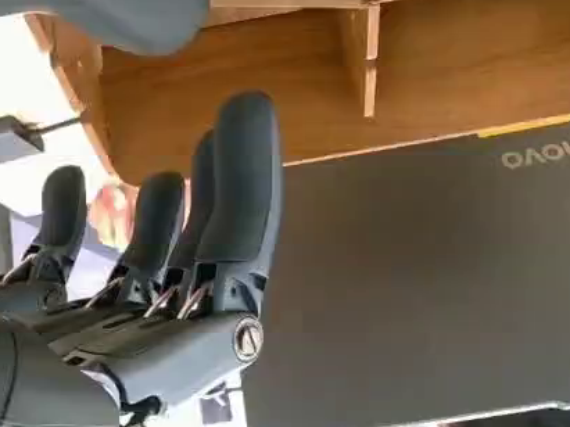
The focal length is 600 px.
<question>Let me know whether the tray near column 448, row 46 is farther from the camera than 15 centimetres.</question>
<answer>Yes.</answer>
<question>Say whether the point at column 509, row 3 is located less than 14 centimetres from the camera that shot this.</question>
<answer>No.</answer>
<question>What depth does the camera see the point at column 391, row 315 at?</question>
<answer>The point at column 391, row 315 sits about 29.0 centimetres away.</answer>
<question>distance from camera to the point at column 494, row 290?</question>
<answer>29.3 centimetres or so.</answer>
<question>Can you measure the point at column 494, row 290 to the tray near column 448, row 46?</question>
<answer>~11.8 centimetres</answer>
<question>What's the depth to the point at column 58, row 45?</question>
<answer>Its depth is about 18.7 centimetres.</answer>
